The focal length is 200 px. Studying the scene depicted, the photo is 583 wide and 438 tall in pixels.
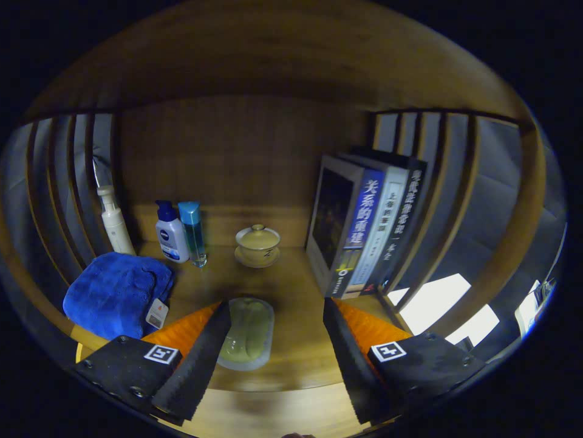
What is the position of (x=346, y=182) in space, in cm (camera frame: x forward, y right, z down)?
(27.2, 7.8, -5.9)

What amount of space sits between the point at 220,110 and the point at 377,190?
0.33 meters

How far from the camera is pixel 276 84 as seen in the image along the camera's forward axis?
0.25 m

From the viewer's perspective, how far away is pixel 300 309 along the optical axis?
0.30 metres

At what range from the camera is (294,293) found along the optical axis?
1.090ft

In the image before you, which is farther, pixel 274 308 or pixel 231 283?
pixel 231 283

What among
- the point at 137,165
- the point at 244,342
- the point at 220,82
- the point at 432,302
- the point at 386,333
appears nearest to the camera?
the point at 386,333

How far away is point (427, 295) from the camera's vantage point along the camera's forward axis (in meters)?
0.51

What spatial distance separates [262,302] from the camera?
262mm

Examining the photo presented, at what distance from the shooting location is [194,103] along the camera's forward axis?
294mm

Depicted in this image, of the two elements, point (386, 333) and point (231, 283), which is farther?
point (231, 283)

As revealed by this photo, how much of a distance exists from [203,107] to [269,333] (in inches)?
17.98

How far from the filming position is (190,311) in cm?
25.4

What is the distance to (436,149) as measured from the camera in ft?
0.67

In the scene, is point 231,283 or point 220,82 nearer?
point 220,82

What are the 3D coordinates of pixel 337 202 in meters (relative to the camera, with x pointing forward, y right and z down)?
(0.301, 0.072, -0.030)

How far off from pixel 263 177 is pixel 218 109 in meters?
0.19

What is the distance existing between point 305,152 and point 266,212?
0.549ft

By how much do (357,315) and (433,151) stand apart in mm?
258

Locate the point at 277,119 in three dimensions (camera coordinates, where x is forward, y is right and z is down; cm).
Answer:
(34.4, -2.3, -22.3)

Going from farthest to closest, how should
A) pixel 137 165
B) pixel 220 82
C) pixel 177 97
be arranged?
pixel 137 165, pixel 177 97, pixel 220 82

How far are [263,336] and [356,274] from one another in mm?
178

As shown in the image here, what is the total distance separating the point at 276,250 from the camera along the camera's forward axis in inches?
16.91
